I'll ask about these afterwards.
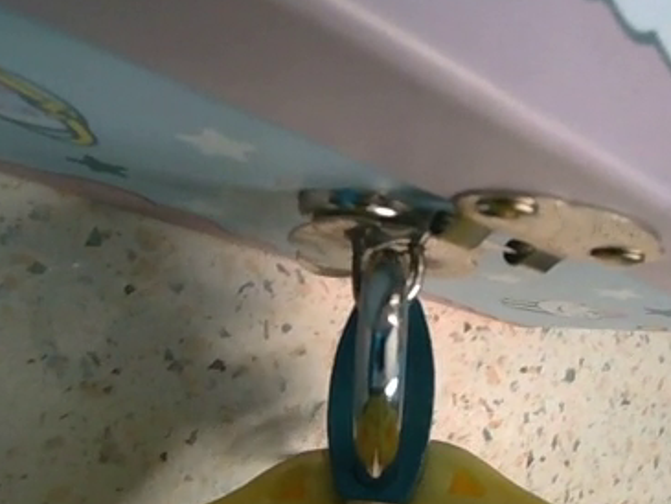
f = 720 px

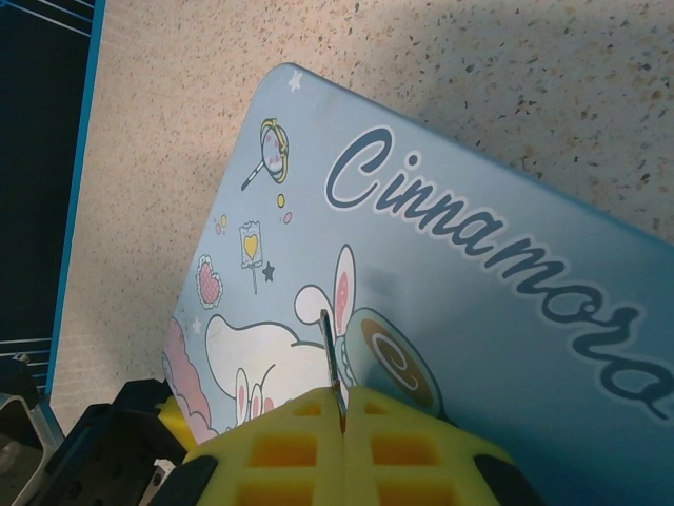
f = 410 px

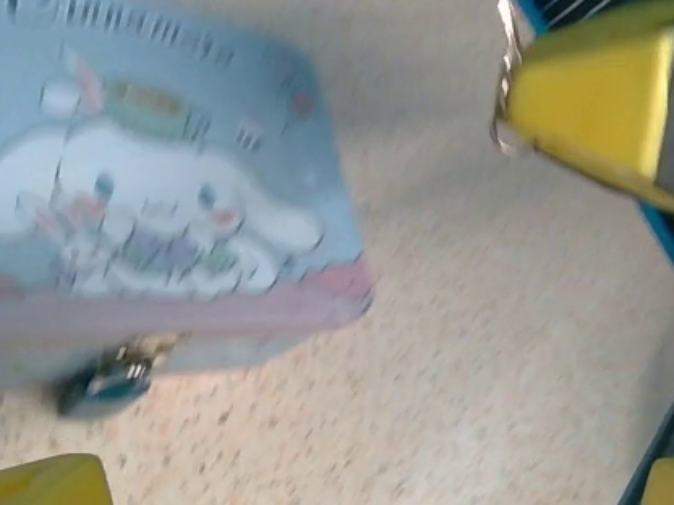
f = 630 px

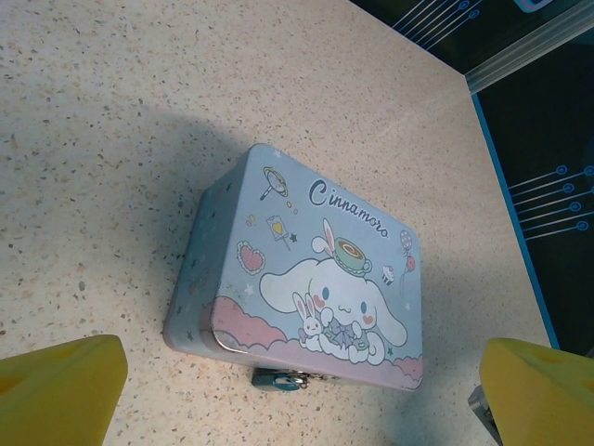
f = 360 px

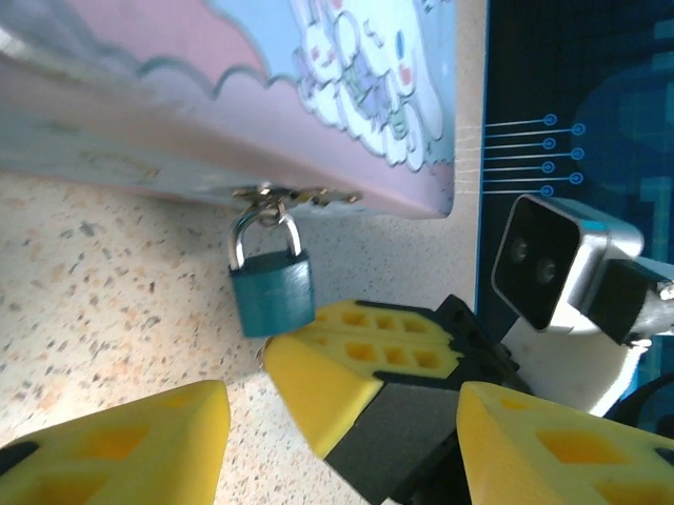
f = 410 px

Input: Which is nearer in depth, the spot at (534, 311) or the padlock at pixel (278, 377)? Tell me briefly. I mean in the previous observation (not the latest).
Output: The padlock at pixel (278, 377) is closest.
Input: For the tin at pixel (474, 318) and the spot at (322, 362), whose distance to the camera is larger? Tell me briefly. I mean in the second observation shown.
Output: I think the spot at (322, 362).
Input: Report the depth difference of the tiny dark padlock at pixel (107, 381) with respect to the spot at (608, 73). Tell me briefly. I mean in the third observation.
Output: Close to 6.8 centimeters.
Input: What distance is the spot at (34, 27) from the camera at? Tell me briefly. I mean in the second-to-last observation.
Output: Roughly 23.8 centimeters.
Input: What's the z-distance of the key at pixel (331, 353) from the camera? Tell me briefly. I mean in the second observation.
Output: Its depth is about 9.9 centimeters.
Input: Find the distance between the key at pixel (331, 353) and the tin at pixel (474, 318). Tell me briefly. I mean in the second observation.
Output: My estimate is 3.6 centimeters.
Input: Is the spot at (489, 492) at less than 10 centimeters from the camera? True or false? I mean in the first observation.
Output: true
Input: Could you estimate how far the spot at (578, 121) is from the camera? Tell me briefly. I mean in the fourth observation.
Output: That's 66.8 centimeters.
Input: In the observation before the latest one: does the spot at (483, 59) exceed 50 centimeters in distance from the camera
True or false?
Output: true
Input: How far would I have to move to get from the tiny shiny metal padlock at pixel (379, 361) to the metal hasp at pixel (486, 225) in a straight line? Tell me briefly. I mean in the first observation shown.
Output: They're about 1.8 centimeters apart.
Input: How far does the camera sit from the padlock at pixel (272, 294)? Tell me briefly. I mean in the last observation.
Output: Looks like 12.4 centimeters.
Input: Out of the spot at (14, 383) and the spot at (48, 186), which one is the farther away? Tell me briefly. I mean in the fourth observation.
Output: The spot at (48, 186) is further away.
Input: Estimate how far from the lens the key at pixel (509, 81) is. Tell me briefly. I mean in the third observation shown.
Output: Somewhere near 15.9 centimeters.
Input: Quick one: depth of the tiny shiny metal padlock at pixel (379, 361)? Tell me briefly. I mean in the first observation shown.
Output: That's 7.0 centimeters.
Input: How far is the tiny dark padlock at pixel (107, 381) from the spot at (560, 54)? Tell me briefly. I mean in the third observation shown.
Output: approx 17.2 centimeters
